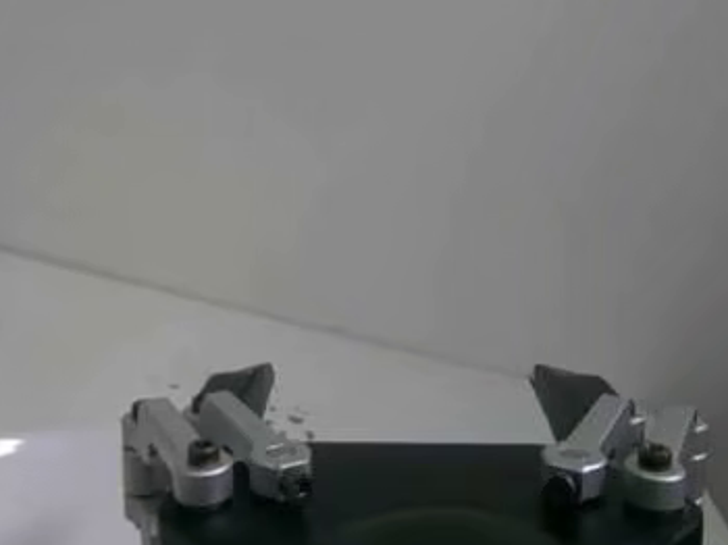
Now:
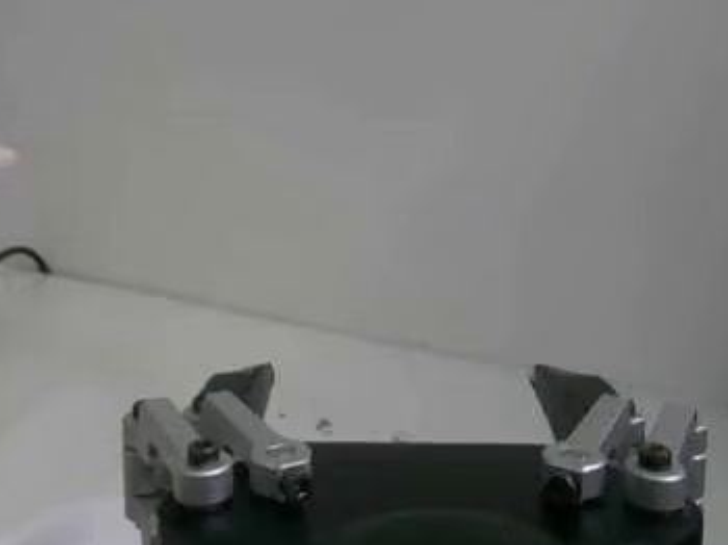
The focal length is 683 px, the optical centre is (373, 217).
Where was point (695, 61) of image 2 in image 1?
[615, 50]
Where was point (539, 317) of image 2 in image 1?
[454, 302]
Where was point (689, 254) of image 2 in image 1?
[603, 245]
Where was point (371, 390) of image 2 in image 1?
[273, 365]
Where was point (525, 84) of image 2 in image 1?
[447, 63]
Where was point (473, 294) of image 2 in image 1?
[388, 276]
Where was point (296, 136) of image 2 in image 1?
[215, 104]
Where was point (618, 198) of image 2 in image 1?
[536, 184]
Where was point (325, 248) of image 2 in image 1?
[240, 222]
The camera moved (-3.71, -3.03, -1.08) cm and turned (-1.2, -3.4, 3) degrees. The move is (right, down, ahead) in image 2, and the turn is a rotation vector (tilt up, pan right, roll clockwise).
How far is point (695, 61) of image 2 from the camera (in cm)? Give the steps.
In image 1: (615, 50)
Lens distortion: small
Corrected for the turn = (615, 50) rotated by (1.2, 3.4, -3) degrees = (653, 17)
Parallax in y = 17 - 61 = -44 px
Pixels from centre = 17 - 217 = -200 px
Depth = (focal length * move down - pixels from centre * move ahead) / parallax = (683 * (-3.03) - (-200) * (-1.08)) / (-44) = (-2069.49 - 216) / (-44) = -2285.49 / (-44) = 51.9 cm
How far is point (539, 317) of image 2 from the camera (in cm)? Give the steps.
In image 1: (454, 302)
Lens distortion: small
Corrected for the turn = (454, 302) rotated by (1.2, 3.4, -3) degrees = (499, 283)
Parallax in x = 499 - 539 = -40 px
Pixels from centre = 499 - 373 = 126 px
Depth = (focal length * move right - pixels from centre * move ahead) / parallax = (683 * (-3.71) - 126 * (-1.08)) / (-40) = (-2533.93 - (-136.08)) / (-40) = -2397.85 / (-40) = 59.9 cm
